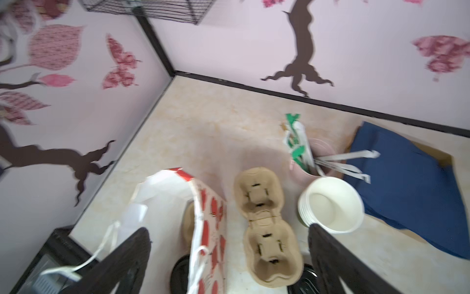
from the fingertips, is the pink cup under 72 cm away yes
